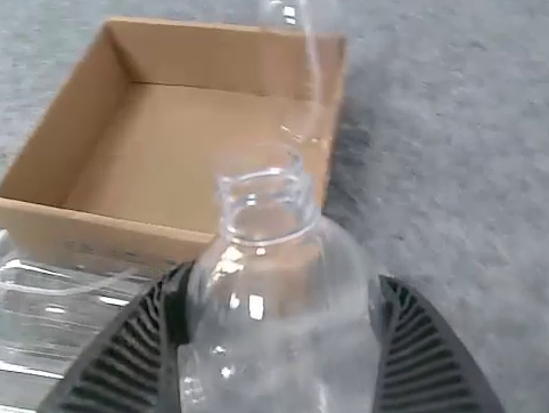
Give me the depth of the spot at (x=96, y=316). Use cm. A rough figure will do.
28 centimetres
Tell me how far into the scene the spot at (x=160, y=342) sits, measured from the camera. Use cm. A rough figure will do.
11 centimetres
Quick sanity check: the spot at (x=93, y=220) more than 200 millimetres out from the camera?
yes
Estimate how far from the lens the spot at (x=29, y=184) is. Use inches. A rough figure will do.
12 inches
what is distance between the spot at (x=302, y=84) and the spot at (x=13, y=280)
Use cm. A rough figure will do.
20 centimetres
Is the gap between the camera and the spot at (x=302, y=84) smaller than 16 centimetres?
no
